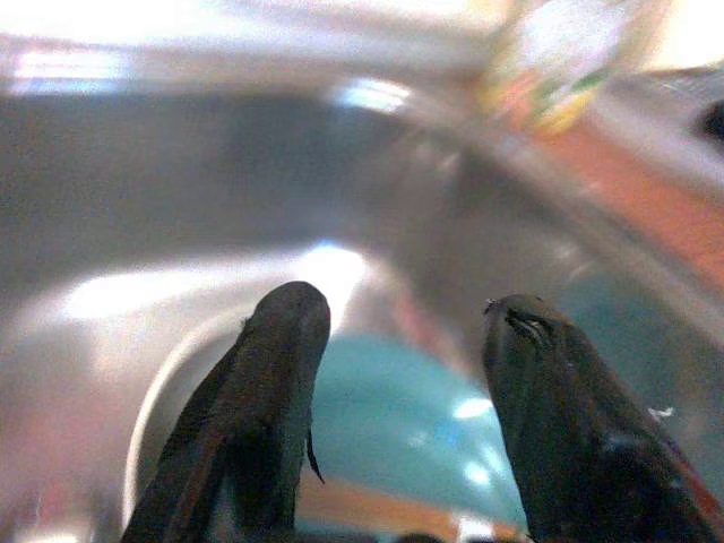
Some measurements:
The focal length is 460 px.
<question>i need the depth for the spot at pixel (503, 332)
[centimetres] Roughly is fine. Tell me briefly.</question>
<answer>The estimated depth of the spot at pixel (503, 332) from the camera is 9 cm.</answer>
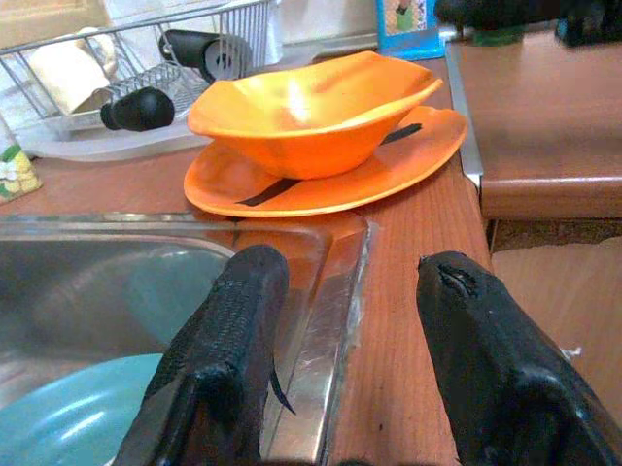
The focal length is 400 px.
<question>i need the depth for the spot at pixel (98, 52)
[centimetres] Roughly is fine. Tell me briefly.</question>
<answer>The estimated depth of the spot at pixel (98, 52) from the camera is 47 cm.</answer>
